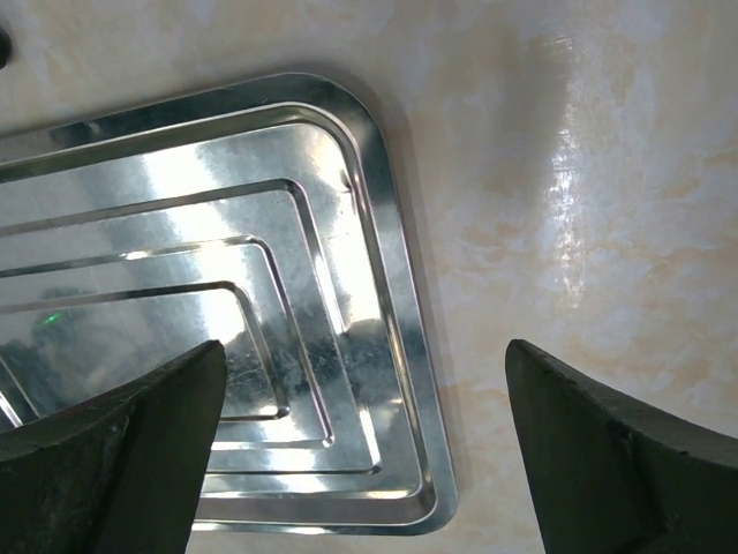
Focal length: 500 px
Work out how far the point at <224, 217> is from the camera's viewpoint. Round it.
23 cm

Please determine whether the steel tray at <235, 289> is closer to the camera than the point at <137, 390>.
No

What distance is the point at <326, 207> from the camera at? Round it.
22 cm

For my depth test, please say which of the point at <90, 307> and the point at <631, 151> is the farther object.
The point at <90, 307>

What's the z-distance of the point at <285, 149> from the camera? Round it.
21 cm

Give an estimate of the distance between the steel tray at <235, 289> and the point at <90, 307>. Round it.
9 cm

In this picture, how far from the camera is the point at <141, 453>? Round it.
9 cm

